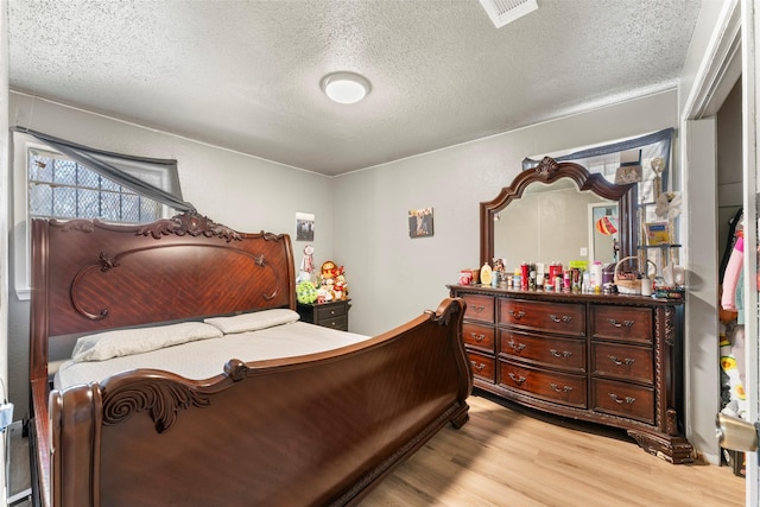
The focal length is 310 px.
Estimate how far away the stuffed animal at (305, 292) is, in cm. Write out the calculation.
Edges: (306, 280), (306, 304)
Actual span ~ 29.3 cm
Span in the image = 304 - 280 = 24 px
Depth = focal length * actual span / span in the image = 310 * 29.3 / 24 = 378.5 cm
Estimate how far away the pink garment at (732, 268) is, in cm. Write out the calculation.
Edges: (739, 235), (728, 311)
Actual span ~ 41.2 cm
Span in the image = sqrt((739 - 728)**2 + (311 - 235)**2) = 77 px
Depth = focal length * actual span / span in the image = 310 * 41.2 / 77 = 165.9 cm
